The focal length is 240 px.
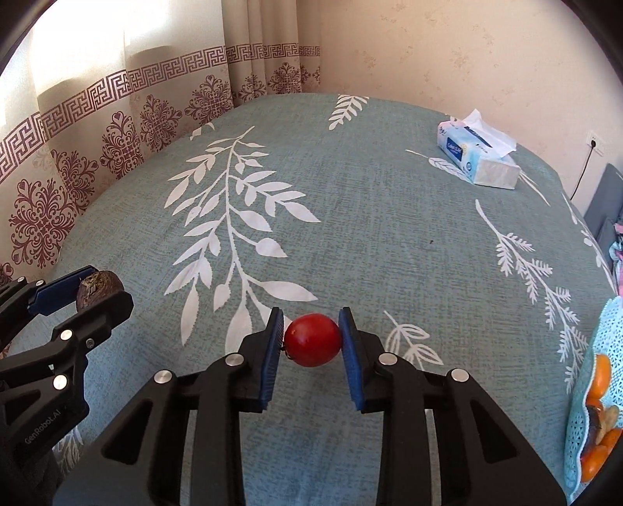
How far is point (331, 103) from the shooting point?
16.47 inches

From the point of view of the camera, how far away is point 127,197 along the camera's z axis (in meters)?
0.239

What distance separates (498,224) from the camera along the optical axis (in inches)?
8.13

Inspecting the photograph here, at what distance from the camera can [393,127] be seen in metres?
0.355

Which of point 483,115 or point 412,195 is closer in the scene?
point 412,195

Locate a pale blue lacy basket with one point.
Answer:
(584, 389)

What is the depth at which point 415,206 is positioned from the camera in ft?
0.742

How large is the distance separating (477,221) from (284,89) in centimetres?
72.7

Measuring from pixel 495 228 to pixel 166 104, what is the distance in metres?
0.629

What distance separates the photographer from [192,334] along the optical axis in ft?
0.480

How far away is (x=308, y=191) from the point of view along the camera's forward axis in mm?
243

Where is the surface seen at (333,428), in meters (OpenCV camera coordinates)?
(0.014, 0.096, 0.107)

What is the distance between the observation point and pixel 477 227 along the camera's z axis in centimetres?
20.4

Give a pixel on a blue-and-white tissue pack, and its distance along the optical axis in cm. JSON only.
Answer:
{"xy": [477, 157], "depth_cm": 23.1}

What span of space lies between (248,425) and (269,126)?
0.417 meters

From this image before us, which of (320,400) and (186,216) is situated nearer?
(320,400)

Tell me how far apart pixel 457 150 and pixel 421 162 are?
6.7 cm

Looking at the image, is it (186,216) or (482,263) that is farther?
(186,216)

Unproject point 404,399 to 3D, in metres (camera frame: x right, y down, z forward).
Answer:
(0.028, 0.043, 0.058)

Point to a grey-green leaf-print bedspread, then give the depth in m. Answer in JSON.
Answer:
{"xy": [389, 233], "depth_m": 0.204}
